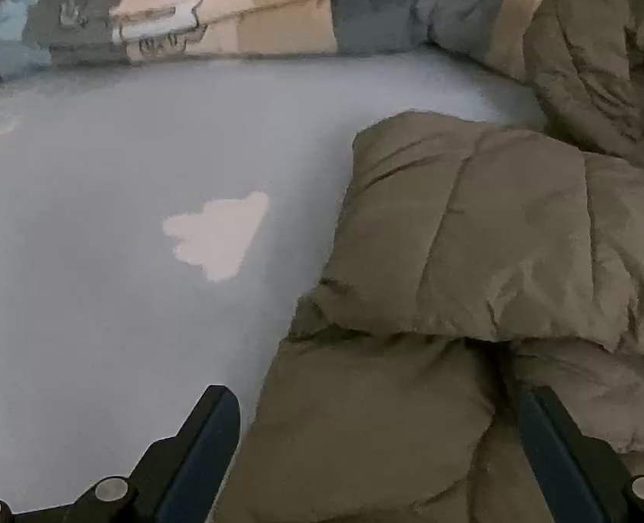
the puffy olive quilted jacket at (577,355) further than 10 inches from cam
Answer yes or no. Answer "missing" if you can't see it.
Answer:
no
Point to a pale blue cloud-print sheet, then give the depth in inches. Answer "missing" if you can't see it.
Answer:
(39,255), 12.5 inches
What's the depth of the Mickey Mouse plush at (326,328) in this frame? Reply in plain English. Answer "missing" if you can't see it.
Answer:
missing
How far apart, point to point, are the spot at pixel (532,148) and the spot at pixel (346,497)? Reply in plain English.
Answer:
About 8.9 inches.
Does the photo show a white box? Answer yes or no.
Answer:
no
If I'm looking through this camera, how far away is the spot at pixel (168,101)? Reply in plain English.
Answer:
That's 18.1 inches.
